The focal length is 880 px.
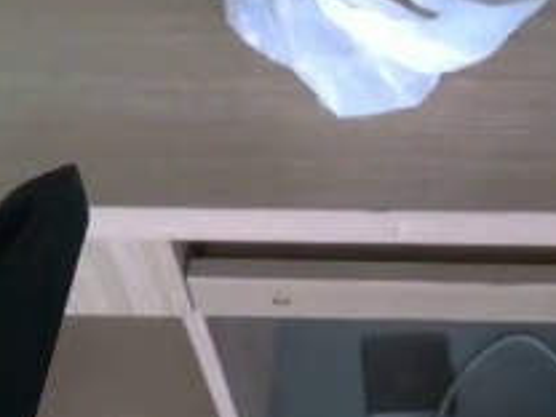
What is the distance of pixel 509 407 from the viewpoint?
43.43 inches

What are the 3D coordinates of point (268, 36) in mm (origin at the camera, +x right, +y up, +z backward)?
(-4, 89, -466)

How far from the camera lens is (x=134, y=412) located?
1.019 meters

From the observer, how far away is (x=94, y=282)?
1.793 feet

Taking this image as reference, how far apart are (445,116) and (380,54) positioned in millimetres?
66

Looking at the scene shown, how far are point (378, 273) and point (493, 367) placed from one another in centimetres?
66.6

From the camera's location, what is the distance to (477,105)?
47.2 centimetres

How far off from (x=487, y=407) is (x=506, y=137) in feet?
2.382

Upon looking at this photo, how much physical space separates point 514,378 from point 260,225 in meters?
0.776

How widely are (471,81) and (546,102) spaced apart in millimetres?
42

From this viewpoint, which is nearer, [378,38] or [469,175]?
[378,38]

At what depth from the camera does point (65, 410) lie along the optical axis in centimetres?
102.7

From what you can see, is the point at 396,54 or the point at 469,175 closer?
the point at 396,54

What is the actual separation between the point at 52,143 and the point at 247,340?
0.405m

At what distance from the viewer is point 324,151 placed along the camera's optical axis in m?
0.458

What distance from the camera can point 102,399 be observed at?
103.2 centimetres

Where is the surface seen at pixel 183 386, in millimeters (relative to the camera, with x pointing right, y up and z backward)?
(-108, -209, -1035)

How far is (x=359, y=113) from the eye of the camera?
18.01 inches

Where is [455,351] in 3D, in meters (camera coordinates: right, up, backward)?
(0.236, -0.191, -1.148)

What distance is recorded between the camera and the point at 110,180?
1.494 feet
